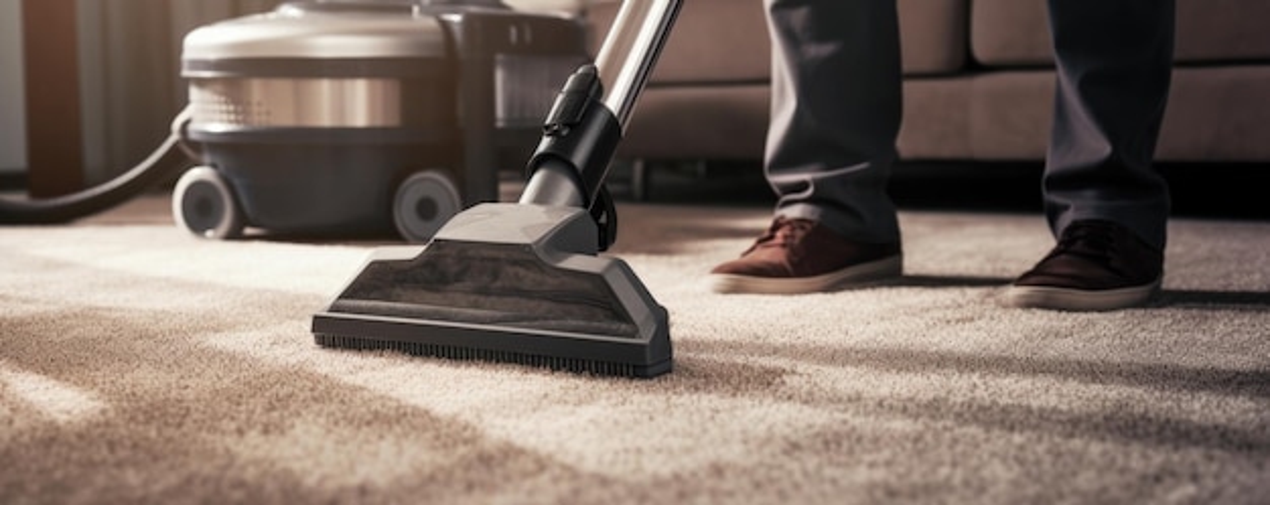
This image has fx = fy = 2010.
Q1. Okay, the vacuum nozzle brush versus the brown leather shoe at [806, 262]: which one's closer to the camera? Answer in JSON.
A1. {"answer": "vacuum nozzle brush"}

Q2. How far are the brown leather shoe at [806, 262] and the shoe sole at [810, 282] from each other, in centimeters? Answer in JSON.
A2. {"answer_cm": 3}

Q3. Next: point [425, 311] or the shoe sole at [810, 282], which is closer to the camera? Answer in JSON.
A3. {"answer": "point [425, 311]"}

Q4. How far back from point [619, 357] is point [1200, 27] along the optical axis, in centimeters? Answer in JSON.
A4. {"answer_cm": 128}

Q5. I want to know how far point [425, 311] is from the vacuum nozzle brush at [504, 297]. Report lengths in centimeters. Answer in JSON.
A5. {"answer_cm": 8}

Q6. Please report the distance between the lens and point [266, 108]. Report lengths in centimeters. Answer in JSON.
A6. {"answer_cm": 281}

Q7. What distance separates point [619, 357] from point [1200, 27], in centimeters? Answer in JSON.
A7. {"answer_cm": 162}

